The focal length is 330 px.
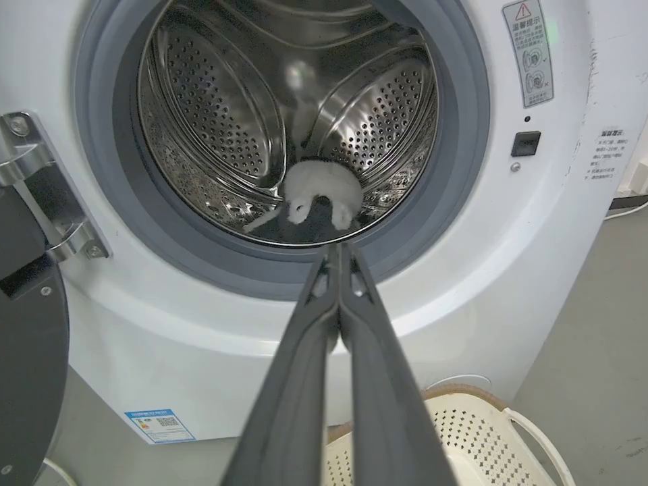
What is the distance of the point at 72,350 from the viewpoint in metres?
0.398

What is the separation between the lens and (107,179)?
288 mm

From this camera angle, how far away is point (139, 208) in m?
0.308

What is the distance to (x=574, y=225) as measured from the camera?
1.019ft

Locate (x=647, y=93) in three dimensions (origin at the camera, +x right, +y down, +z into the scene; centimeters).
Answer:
(26.0, -12.1, 23.4)

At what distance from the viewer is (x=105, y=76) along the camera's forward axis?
0.788ft

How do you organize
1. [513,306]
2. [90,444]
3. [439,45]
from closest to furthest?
[439,45] < [513,306] < [90,444]

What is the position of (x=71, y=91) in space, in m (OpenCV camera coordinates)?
(-0.189, -0.114, 0.249)

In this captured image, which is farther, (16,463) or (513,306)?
(513,306)

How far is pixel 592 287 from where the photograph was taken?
738mm

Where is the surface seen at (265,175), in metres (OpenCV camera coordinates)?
(-0.123, -0.139, 0.687)

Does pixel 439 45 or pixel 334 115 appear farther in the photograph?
pixel 334 115

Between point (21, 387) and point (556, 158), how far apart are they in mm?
506

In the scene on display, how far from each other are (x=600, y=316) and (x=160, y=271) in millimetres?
854

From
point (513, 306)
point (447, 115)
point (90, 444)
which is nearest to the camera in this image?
point (447, 115)

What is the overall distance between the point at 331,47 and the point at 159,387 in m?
0.590

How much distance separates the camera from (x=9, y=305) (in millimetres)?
263

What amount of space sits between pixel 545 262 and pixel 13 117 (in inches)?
19.70

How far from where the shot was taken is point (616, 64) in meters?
0.222

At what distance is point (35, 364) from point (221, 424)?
1.012 ft

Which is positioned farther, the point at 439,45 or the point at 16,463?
the point at 16,463

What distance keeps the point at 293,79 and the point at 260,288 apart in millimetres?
410

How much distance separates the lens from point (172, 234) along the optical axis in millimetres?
336
